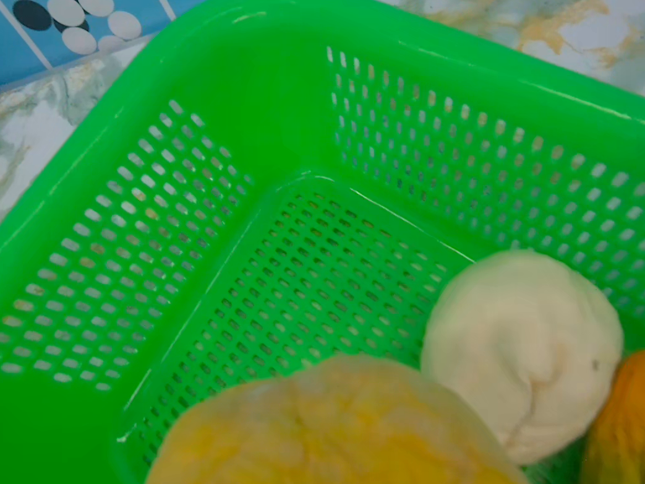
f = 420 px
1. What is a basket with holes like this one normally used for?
It is normally used for holding, rinsing and draining food such as fruit and vegetables.
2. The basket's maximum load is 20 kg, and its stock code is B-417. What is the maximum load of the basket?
The basket's maximum load is 20 kg.
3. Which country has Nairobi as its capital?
Nairobi is the capital of Kenya.
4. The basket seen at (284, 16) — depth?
185 mm.
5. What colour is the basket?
Bright green
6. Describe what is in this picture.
A plastic basket on a marbled surface holds a pale round object, a large yellowish rounded object and part of an orange one.
